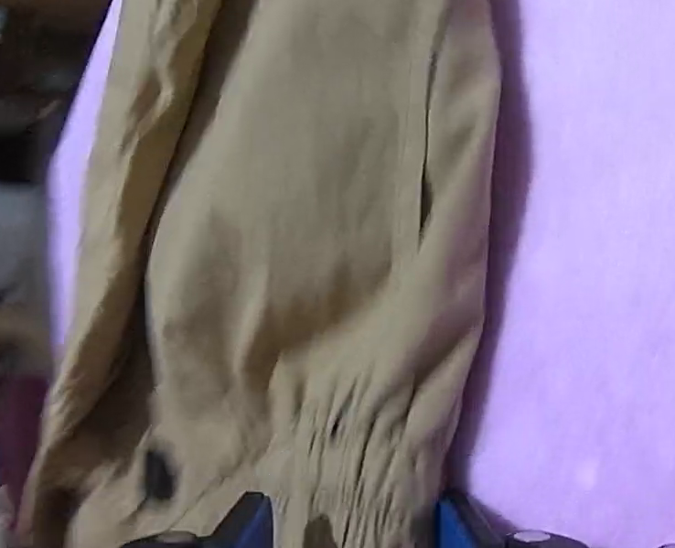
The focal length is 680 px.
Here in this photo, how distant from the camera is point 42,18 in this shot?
2.171 m

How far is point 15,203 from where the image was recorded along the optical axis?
3.579 metres

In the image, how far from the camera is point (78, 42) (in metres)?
2.324

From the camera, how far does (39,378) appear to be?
0.612 metres

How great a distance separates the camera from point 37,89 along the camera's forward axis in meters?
2.441

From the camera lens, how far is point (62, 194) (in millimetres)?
526
